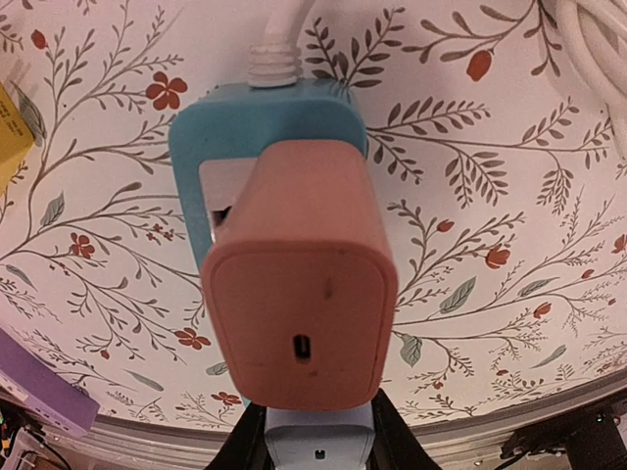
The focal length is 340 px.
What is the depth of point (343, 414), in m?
0.071
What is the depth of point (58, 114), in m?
0.098
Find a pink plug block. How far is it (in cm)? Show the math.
Pixel: (301, 283)
Edges: (208, 303), (391, 255)
Apparent size = √((391 - 208)² + (303 - 255)²) = 189 px
True size ≈ 2.7 cm
Distance = focal length · true size / apparent size = 340 · 2.7 / 189 = 4.9 cm
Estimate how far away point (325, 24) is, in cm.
8.5
